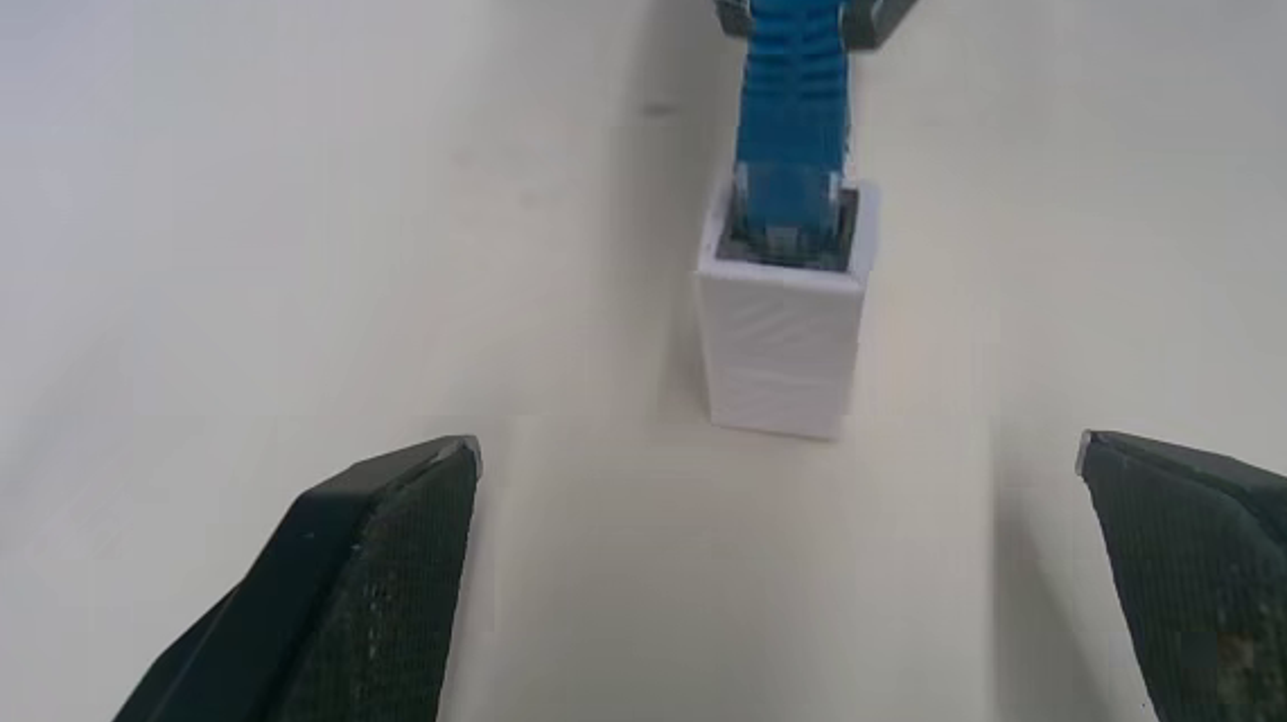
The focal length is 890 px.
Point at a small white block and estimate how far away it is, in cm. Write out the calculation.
Location: (780, 328)
Endpoints: (696, 291), (861, 313)
Span in pixels = √((861 − 696)² + (313 − 291)²) = 166 px
Real span ≈ 1.9 cm
Distance = focal length × real span / span in pixels = 890 × 1.9 / 166 = 10.2 cm
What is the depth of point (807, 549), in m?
0.121
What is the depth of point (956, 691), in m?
0.111
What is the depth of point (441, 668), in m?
0.088
